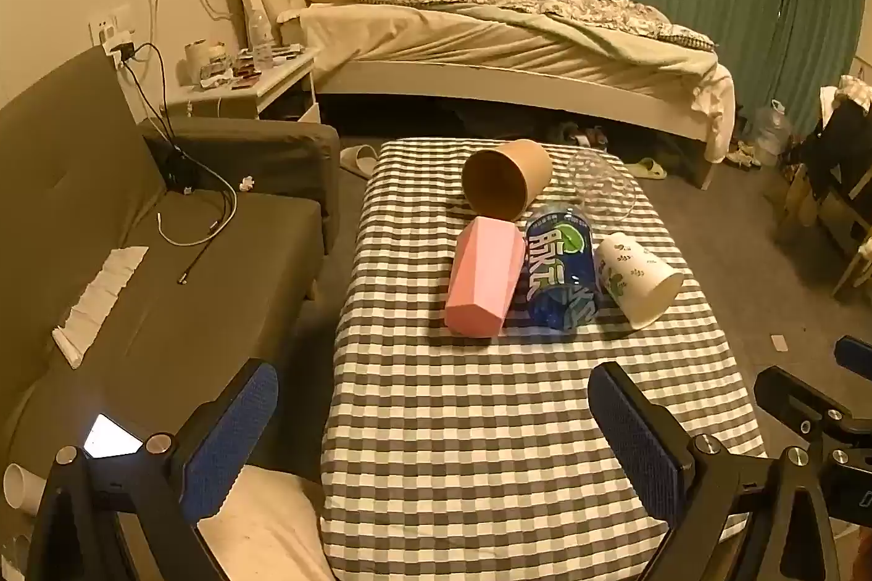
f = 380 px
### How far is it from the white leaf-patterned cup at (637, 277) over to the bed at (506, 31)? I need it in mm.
Roughly 1226 millimeters.

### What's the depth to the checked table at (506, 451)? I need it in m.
Looks like 0.253 meters.

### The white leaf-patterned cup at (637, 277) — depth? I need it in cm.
Roughly 30.9 centimeters.

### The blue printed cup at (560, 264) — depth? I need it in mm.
Roughly 303 millimeters from the viewpoint.

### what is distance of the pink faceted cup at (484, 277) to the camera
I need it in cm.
30.7 centimeters, roughly.

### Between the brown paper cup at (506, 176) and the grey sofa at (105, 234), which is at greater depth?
The grey sofa lies farther out.

